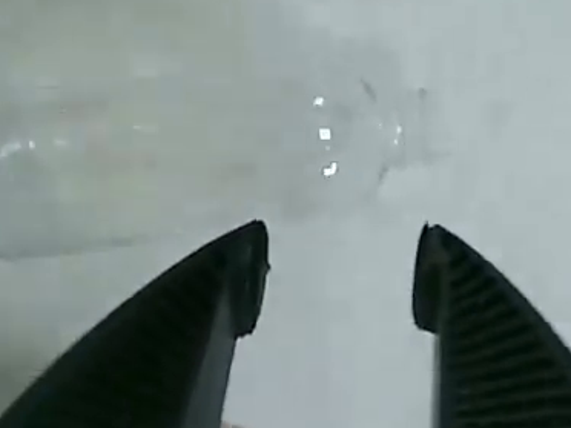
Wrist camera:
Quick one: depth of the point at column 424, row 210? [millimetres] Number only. 202
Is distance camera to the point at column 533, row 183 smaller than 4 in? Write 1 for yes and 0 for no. 0
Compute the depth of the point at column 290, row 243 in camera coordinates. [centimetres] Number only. 20.7
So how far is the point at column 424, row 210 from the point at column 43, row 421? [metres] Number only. 0.136
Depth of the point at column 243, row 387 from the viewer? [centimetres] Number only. 23.0
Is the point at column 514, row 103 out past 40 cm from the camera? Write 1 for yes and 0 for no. 0
